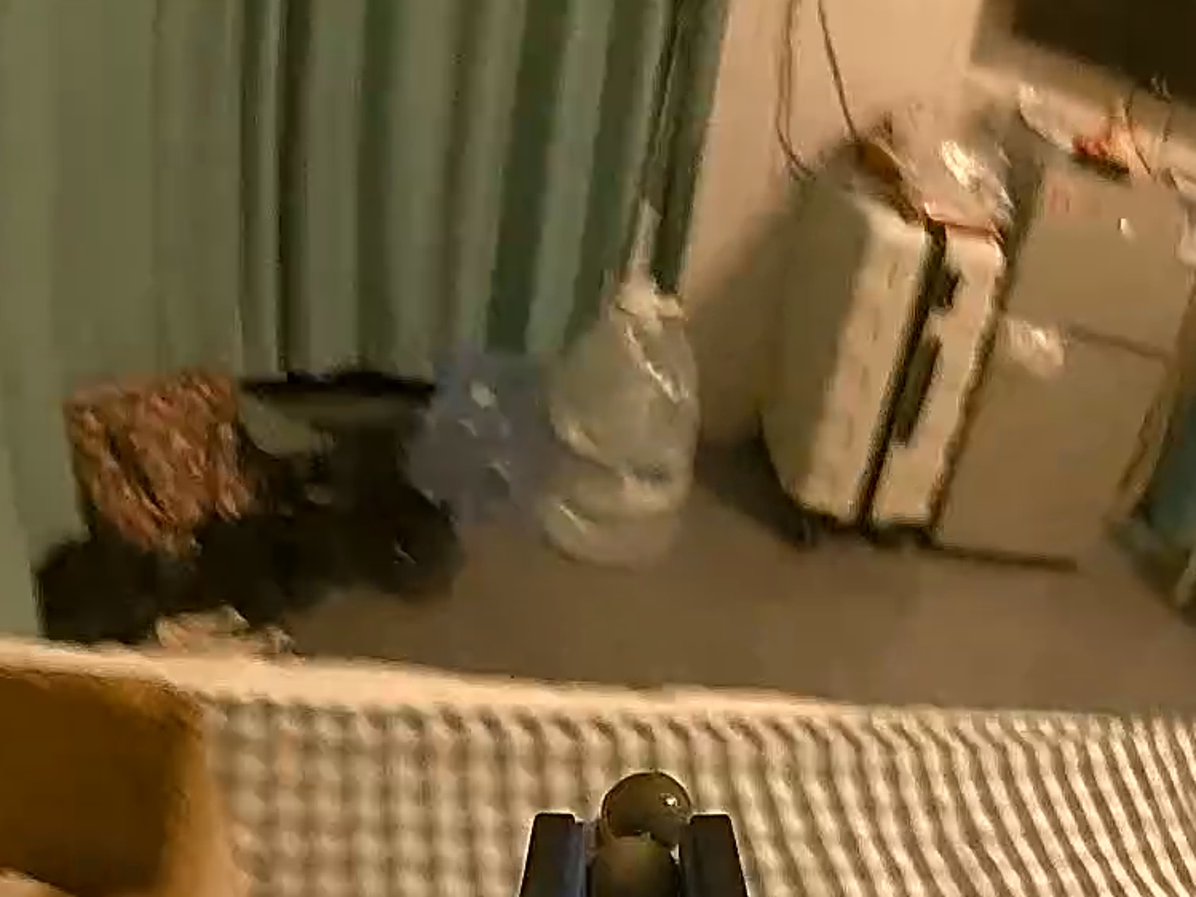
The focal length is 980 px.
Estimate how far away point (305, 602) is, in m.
1.451
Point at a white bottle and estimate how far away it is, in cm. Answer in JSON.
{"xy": [623, 393], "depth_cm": 149.9}
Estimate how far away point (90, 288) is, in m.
1.269
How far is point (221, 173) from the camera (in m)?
1.638
